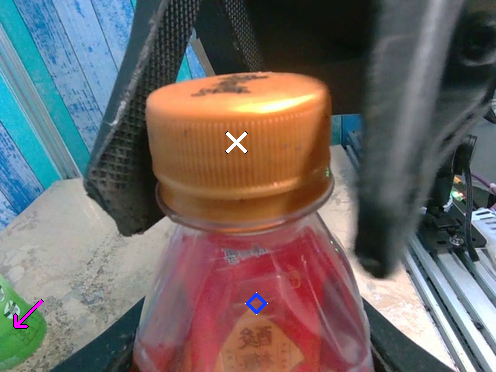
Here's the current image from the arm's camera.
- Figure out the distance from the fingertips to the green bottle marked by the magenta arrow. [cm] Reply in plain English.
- 37.2 cm.
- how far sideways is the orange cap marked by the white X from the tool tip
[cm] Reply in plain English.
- Maybe 0.2 cm left.
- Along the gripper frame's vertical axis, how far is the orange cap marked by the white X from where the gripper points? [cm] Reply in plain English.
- 6.1 cm up in the wrist view.
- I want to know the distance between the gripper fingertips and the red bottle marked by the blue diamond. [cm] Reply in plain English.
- 4.8 cm in a straight line.
